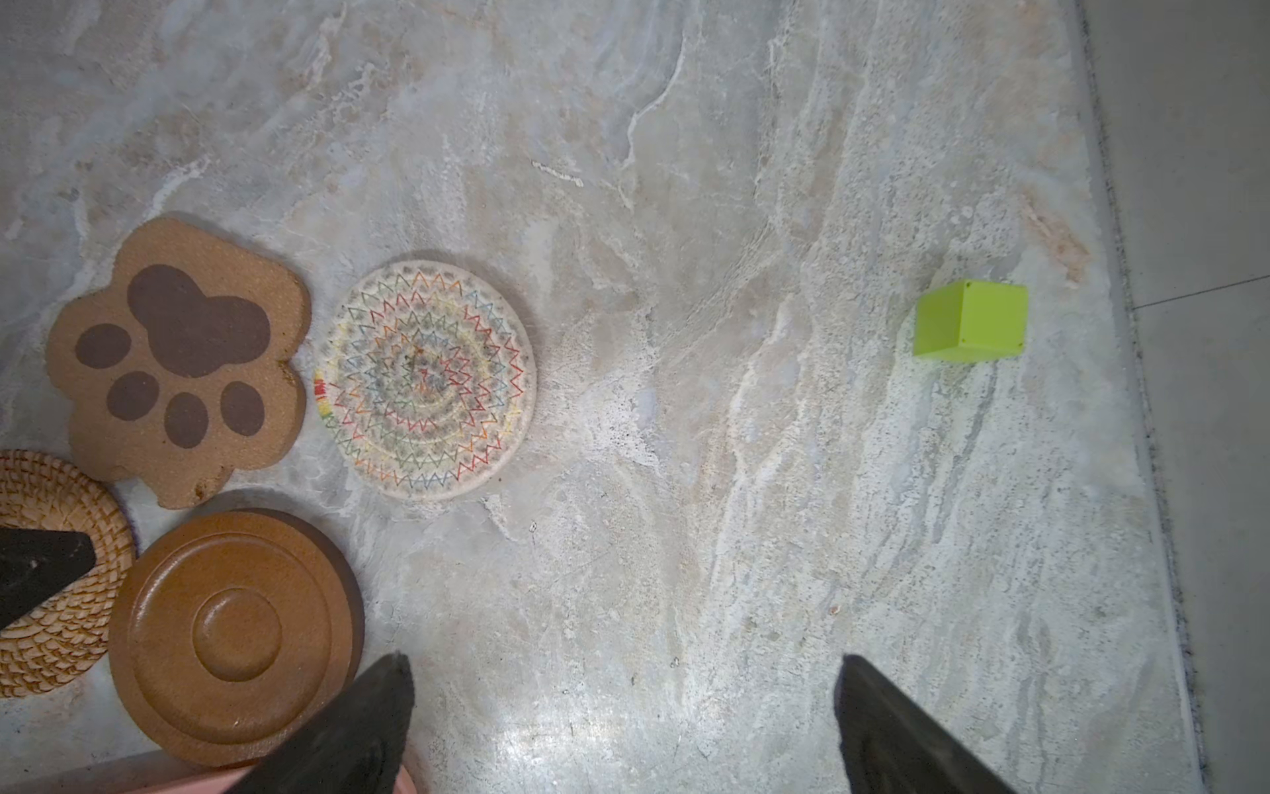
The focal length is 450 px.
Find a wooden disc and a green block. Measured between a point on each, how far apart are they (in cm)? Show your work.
Wooden disc: at (235, 621), depth ~ 21.5 cm
Green block: at (972, 315), depth ~ 20.3 cm
Difference in the image plane ~ 37.2 cm
Depth difference = 21.5 - 20.3 = 1.2 cm
Distance = sqrt(difference in the image plane**2 + depth difference**2) = sqrt(37.2**2 + 1.2**2) = 37.2 cm
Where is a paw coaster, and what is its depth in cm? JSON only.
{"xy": [169, 351], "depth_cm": 21.6}
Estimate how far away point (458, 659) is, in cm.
22.3
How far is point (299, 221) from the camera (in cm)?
22.5
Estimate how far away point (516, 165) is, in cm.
22.9
